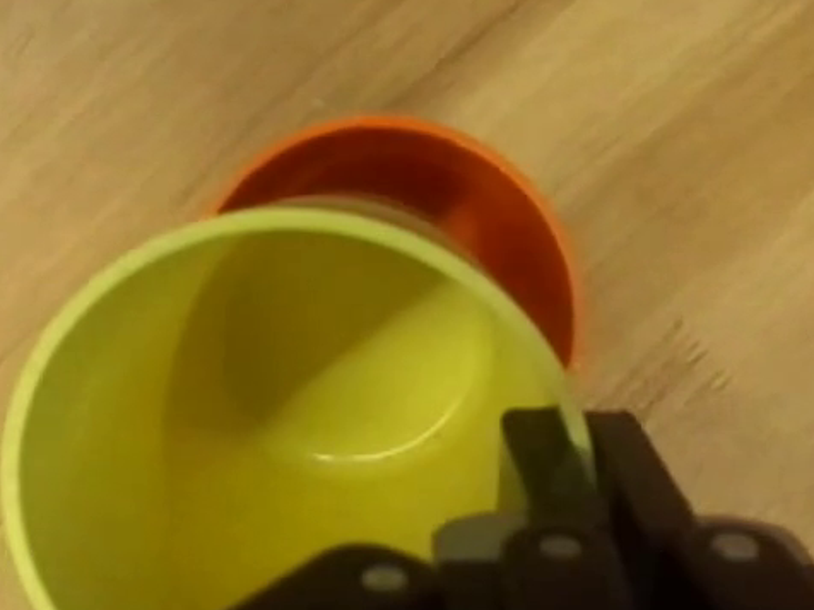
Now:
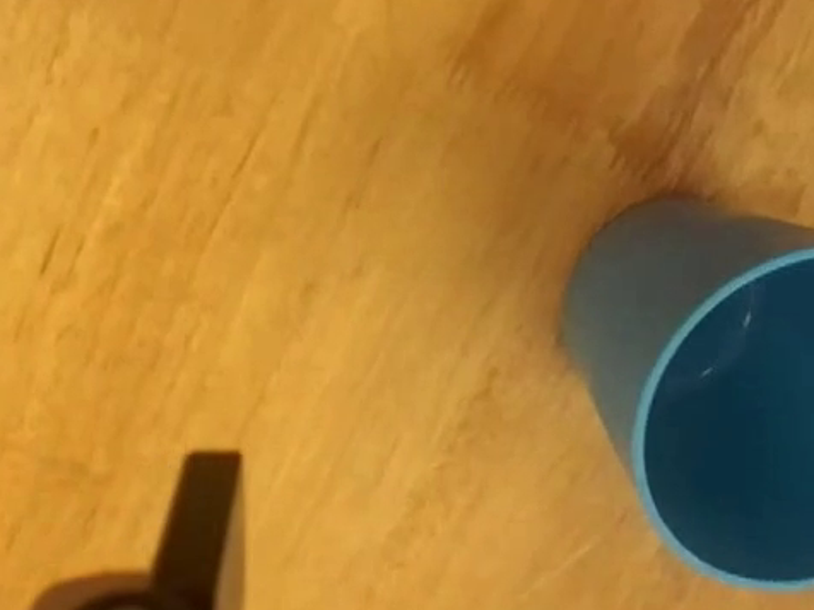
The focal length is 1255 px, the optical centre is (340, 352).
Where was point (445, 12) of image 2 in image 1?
hidden
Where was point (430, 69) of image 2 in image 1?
hidden
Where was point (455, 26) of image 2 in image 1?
hidden
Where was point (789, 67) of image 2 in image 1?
out of view
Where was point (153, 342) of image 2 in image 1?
out of view
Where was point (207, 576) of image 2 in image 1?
on the gripper
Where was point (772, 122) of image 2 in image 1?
out of view
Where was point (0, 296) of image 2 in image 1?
out of view
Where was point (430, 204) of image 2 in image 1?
out of view
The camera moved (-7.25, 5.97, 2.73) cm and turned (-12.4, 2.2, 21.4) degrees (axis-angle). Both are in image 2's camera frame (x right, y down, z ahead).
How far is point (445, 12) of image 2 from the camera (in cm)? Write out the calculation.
Match in image 1: hidden, so can't triangulate
Depth by eye ≈ 30.1 cm
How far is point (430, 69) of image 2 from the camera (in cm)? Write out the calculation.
Match in image 1: hidden, so can't triangulate
Depth by eye ≈ 30.5 cm
